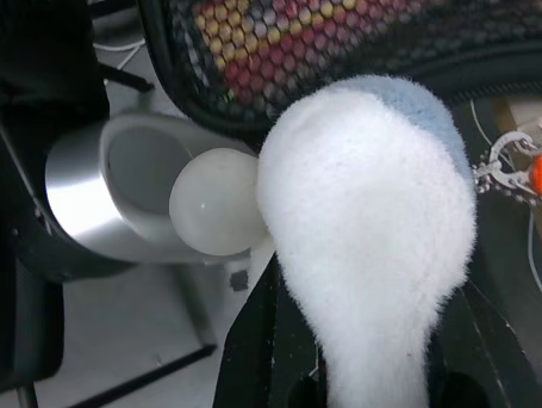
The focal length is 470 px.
Q: From this vantage point, how far off is the spot at (391, 337)?
A) 6.4 cm
B) 12.3 cm
A: A)
Q: What distance separates the spot at (234, 393) from the camera?
A) 6.1 cm
B) 1.1 cm
C) 1.9 cm
D) 3.4 cm
A: A)
Q: What's the distance to the spot at (12, 201) from the camera position?
A) 53.7 cm
B) 25.7 cm
A: B)
Q: Distance from camera: which is greater, the spot at (485, 50) or the spot at (374, 368)?
A) the spot at (485, 50)
B) the spot at (374, 368)
A: A)
Q: Judge whether the spot at (263, 347) lies more than 10 cm away from the camera.
A) Yes
B) No
A: B)
Q: How far into the scene is the spot at (423, 25), counting from the camera?
A) 12.9 cm
B) 23.0 cm
C) 7.3 cm
D) 41.0 cm
A: A)
